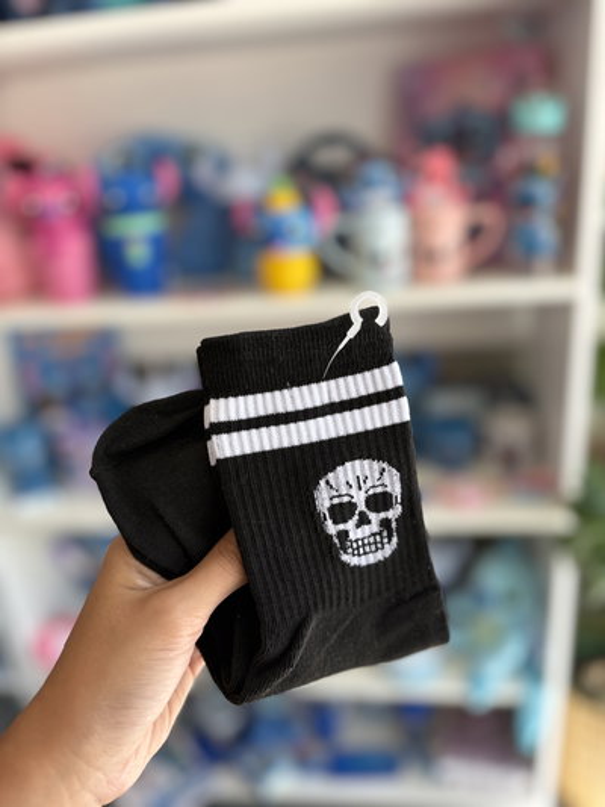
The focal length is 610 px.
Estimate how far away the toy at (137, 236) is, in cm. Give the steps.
Edges: (133, 162), (133, 295)
Real size ≈ 19.9 cm
Size in the image = 295 - 162 = 133 px
Depth = focal length * real size / size in the image = 610 * 19.9 / 133 = 91.3 cm
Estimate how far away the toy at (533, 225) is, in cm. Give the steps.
Edges: (534, 170), (534, 269)
Real size ≈ 14.0 cm
Size in the image = 269 - 170 = 99 px
Depth = focal length * real size / size in the image = 610 * 14.0 / 99 = 86.3 cm
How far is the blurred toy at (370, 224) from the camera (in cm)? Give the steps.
Edges: (372, 158), (372, 289)
Real size ≈ 18.3 cm
Size in the image = 289 - 158 = 131 px
Depth = focal length * real size / size in the image = 610 * 18.3 / 131 = 85.2 cm
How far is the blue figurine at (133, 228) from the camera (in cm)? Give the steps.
Edges: (133, 162), (133, 295)
Real size ≈ 19.9 cm
Size in the image = 295 - 162 = 133 px
Depth = focal length * real size / size in the image = 610 * 19.9 / 133 = 91.3 cm
